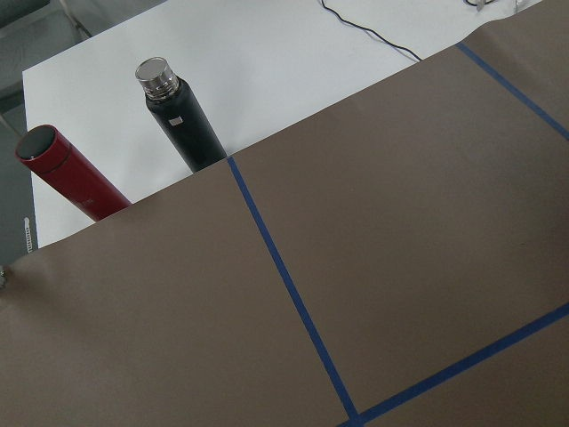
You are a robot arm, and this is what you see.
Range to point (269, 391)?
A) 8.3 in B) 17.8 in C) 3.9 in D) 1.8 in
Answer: B)
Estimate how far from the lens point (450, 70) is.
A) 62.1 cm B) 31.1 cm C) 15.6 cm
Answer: A)
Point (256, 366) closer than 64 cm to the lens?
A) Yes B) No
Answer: A)
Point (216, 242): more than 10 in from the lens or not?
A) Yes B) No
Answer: A)
